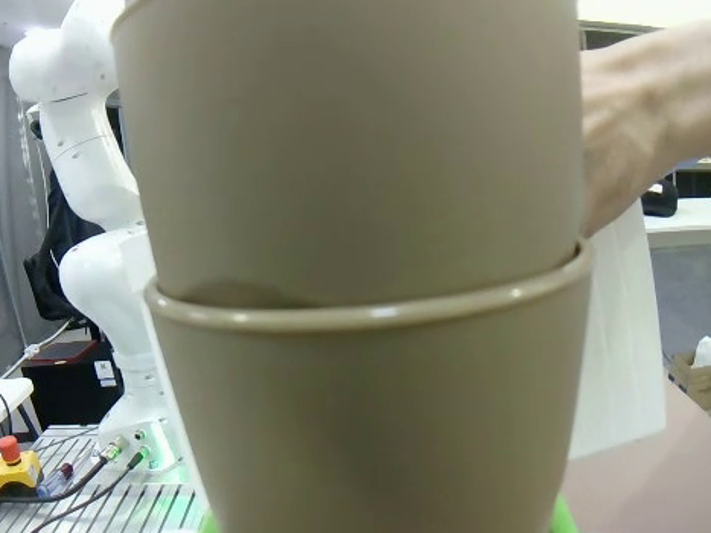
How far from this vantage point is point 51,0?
3.42 metres

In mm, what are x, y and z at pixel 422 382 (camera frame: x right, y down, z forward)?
(8, 14, 63)

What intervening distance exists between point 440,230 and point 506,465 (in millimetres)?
35

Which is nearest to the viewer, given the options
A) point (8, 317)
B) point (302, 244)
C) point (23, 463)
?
point (302, 244)

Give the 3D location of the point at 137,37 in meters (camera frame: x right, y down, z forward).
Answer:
(-0.028, -0.030, 0.062)

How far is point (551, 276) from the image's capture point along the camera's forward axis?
6.8cm

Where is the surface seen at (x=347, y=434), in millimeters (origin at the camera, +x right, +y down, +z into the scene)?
(-1, 21, 65)

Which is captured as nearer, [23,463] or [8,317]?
[23,463]

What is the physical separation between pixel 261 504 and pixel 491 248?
4.9 cm

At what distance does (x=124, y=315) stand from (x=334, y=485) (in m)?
0.75

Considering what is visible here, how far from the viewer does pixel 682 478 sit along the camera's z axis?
45.7 centimetres

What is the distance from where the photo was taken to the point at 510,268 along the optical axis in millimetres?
64

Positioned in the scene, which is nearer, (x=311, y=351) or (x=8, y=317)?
(x=311, y=351)

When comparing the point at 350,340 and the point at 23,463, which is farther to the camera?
the point at 23,463

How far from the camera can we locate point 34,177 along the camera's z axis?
4.36 metres

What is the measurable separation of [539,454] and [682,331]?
3.49 metres

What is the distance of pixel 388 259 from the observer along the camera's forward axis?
6.0 cm

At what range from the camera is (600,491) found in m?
0.47

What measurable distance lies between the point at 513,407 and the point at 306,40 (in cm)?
5.2

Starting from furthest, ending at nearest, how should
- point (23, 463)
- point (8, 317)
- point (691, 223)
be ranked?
1. point (8, 317)
2. point (691, 223)
3. point (23, 463)

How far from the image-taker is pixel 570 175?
69 mm

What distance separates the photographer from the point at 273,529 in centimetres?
7.5
